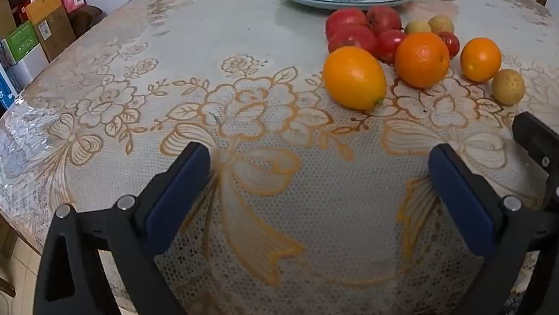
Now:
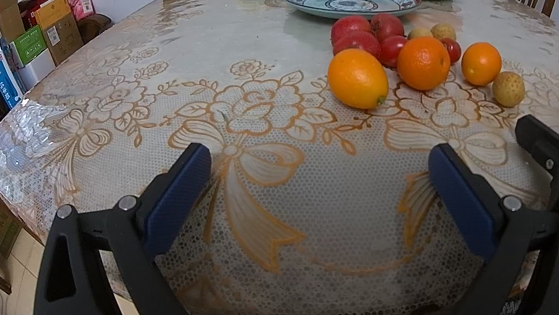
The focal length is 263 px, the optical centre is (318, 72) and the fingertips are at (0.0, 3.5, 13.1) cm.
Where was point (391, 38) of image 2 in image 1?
[388, 31]
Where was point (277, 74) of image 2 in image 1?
[270, 70]
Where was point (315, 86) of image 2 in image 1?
[310, 83]
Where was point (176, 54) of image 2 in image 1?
[166, 50]
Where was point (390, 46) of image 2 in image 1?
[387, 40]
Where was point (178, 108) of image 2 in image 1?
[169, 111]
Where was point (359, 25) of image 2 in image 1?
[355, 18]
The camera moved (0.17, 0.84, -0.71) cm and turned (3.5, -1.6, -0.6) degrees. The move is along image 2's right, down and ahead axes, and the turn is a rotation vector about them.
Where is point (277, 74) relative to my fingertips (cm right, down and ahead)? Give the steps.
In image 1: (270, 70)
Lens distortion: small
Corrected for the turn = (270, 70) rotated by (-3.5, 1.6, 0.6) degrees = (277, 86)
Shift in y = 86 - 74 = 12 px
Pixels from centre = 86 - 72 = 14 px
Depth = (focal length · move down - pixels from centre · move ahead) / shift = (263 · 0.84 - 14 · (-0.71)) / 12 = (220.92 - (-9.94)) / 12 = 230.86 / 12 = 19.2 cm
Right of the camera = (x - centre x) · depth / focal length = (277 - 318) · 19.2 / 263 = -3.0 cm
Down from the camera = (y - centre y) · depth / focal length = (74 - 72) · 19.2 / 263 = 0.1 cm
From the fingertips = (right, down, depth) - fingertips = (-3.0, 0.1, 19.2) - (0.0, 3.5, 13.1) = (-3.0, -3.4, 6.1) cm
Between the fingers? no
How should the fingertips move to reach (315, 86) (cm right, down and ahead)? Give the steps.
In image 1: (310, 83)
Lens distortion: small
Corrected for the turn = (310, 83) rotated by (-3.5, 1.6, 0.6) degrees = (317, 99)
Shift in y = 99 - 86 = 13 px
Pixels from centre = 99 - 72 = 27 px
Depth = (focal length · move down - pixels from centre · move ahead) / shift = (263 · 0.84 - 27 · (-0.71)) / 13 = (220.92 - (-19.17)) / 13 = 240.09 / 13 = 18.5 cm
Right of the camera = (x - centre x) · depth / focal length = (315 - 318) · 18.5 / 263 = -0.2 cm
Down from the camera = (y - centre y) · depth / focal length = (86 - 72) · 18.5 / 263 = 1.0 cm
From the fingertips = (right, down, depth) - fingertips = (-0.2, 1.0, 18.5) - (0.0, 3.5, 13.1) = (-0.2, -2.5, 5.4) cm
Between the fingers? no
